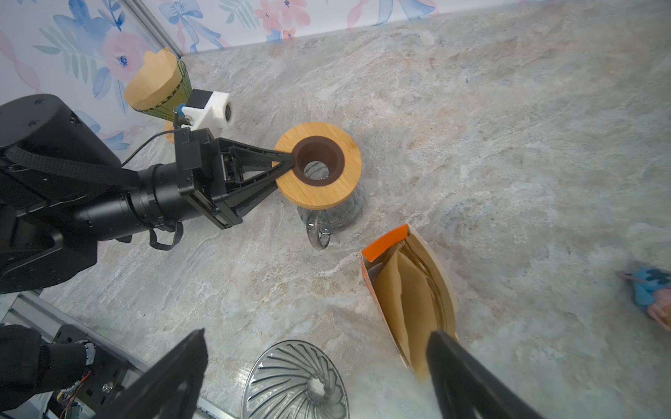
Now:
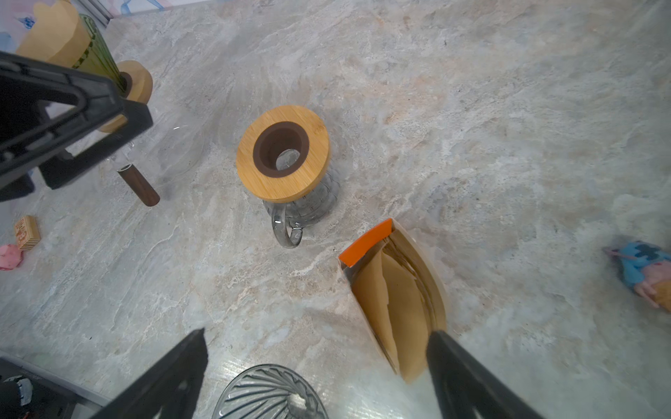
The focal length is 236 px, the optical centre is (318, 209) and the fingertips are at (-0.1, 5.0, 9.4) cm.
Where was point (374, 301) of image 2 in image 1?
[390, 295]
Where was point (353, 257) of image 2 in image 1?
[374, 253]
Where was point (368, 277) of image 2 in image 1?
[386, 275]
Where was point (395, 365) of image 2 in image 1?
[409, 362]
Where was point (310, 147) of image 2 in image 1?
[345, 162]
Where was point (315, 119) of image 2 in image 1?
[348, 139]
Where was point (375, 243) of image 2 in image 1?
[393, 244]
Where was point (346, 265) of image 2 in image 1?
[367, 260]
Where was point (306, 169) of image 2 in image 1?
[343, 181]
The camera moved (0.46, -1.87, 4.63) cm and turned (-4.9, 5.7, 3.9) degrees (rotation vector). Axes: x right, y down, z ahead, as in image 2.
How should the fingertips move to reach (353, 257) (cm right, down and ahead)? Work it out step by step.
Same point in image 1: (374, 253)
Lens distortion: small
Corrected for the turn = (374, 253) rotated by (4.9, -5.7, -3.9) degrees = (351, 229)
Parallax in y = 229 - 257 = -28 px
Pixels from centre = 229 - 209 = 20 px
Depth = (focal length * move down - pixels from centre * move ahead) / parallax = (236 * (-1.87) - 20 * 4.63) / (-28) = (-441.32 - 92.6) / (-28) = -533.92 / (-28) = 19.1 cm
Right of the camera ~ 2.9 cm
Down from the camera ~ 3.7 cm
Offset = (right, down, depth) - fingertips = (2.9, 3.7, 19.1) - (-0.1, 5.0, 9.4) = (3.0, -1.3, 9.7) cm
Between the fingers? no
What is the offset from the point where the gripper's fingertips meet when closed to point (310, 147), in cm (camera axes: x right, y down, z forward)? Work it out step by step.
Same point in image 1: (345, 162)
Lens distortion: small
Corrected for the turn = (345, 162) rotated by (4.9, -5.7, -3.9) degrees = (318, 140)
Parallax in x = 318 - 310 = 8 px, too small to triangulate
Depth by eye ~ 23.2 cm
Right of the camera ~ -0.8 cm
Down from the camera ~ -5.7 cm
Offset = (right, down, depth) - fingertips = (-0.8, -5.7, 23.2) - (-0.1, 5.0, 9.4) = (-0.7, -10.7, 13.8) cm
Between the fingers? no
